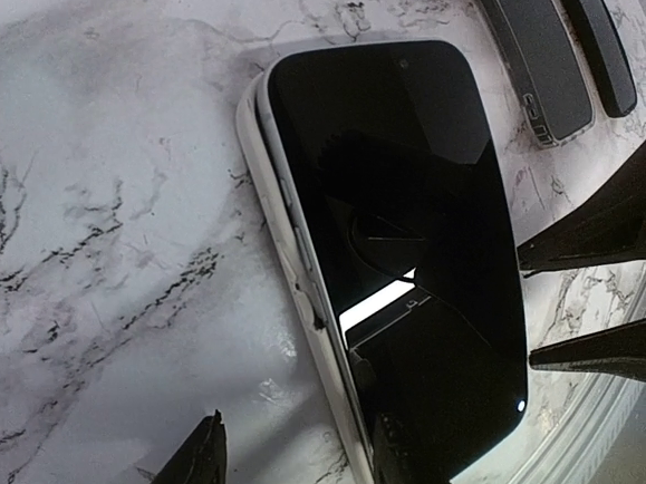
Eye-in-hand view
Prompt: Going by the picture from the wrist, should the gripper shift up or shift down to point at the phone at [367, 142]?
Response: up

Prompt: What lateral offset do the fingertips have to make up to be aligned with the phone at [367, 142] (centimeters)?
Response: right 1.7

